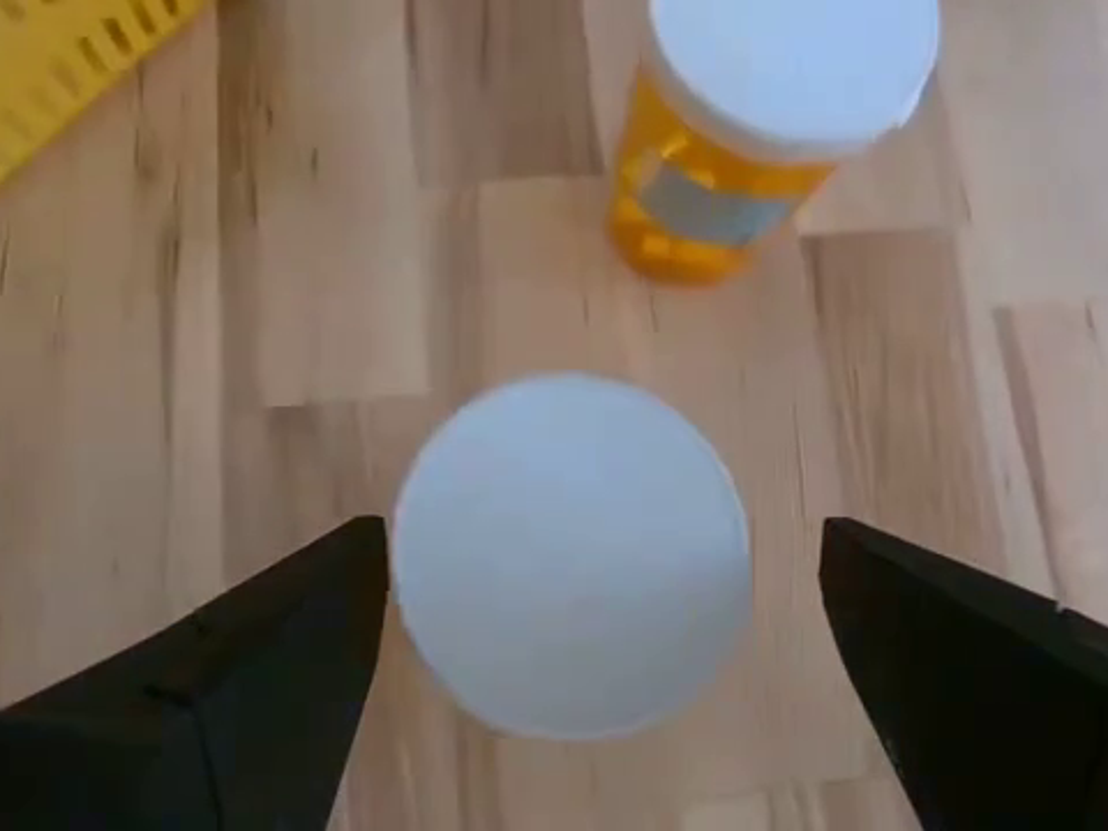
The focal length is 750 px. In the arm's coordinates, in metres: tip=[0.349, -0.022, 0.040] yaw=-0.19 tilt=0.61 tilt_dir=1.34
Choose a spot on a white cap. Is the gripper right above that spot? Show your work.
White cap: at (790, 77)
Going straight down, the gripper lands at: (618, 545)
Offset right in the picture ≈ 0.023 m
Offset up in the picture ≈ 0.065 m
Picture right, in the arm's axes = (cos(yaw), sin(yaw)) = (cos(-0.19), sin(-0.19)) = (0.982, -0.189)
Picture up, in the arm's axes = (-sin(yaw), cos(yaw)) = (0.189, 0.982)
Move = offset right · picture right + offset up · picture up = 0.023 · (0.982, -0.189) + 0.065 · (0.189, 0.982) = (0.035, 0.059) m
New position = tip + move = (0.349, -0.022) + (0.035, 0.059) = (0.384, 0.037) m
Distance to move = √(0.035² + 0.059²) = 0.069 m
Lined up (within 0.02 m)? 0.069 ≥ 0.02, so no
